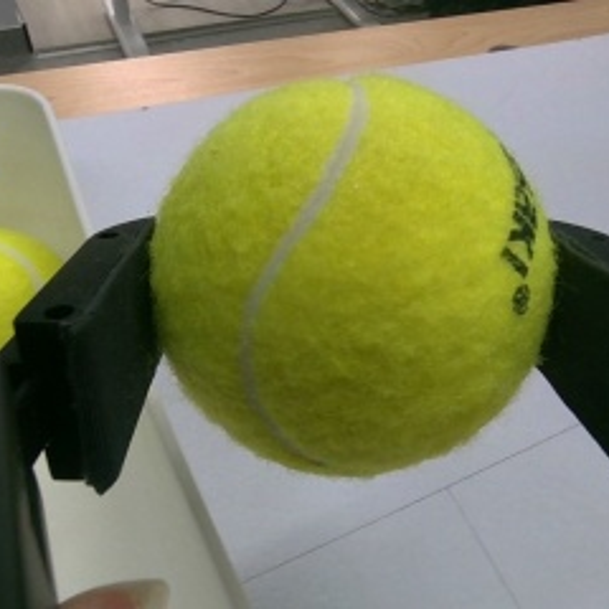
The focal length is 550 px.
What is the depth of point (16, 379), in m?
0.077
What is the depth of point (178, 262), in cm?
8.9
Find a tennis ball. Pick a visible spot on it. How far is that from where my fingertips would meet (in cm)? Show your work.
Where the fingertips would meet: at (333, 280), depth ≈ 10.8 cm
Tennis ball: at (356, 260), depth ≈ 7.6 cm
Forward = object depth - fingertip depth = 7.6 - 10.8 = -3.2 cm
Right of the fingertips ≈ 0.2 cm
Down from the fingertips ≈ -0.2 cm
Distance = √(forward² + right² + down²) = √((-3.2)² + 0.2² + (-0.2)²) = 3.2 cm
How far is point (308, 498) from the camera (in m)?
0.225
